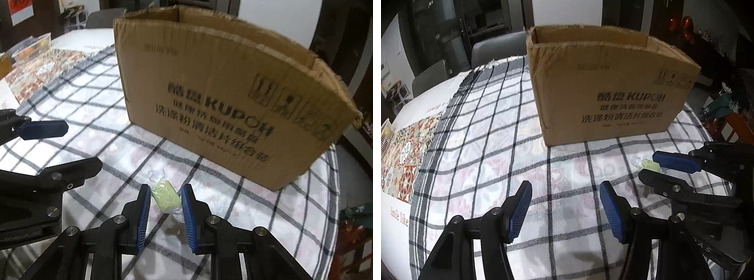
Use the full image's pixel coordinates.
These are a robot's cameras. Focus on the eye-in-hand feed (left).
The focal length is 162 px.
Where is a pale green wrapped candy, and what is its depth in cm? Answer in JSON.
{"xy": [165, 196], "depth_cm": 16.0}
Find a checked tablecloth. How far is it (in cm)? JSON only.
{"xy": [100, 132], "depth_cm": 23.1}
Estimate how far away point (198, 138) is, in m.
0.18
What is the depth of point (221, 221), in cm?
7.7
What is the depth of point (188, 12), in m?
0.19
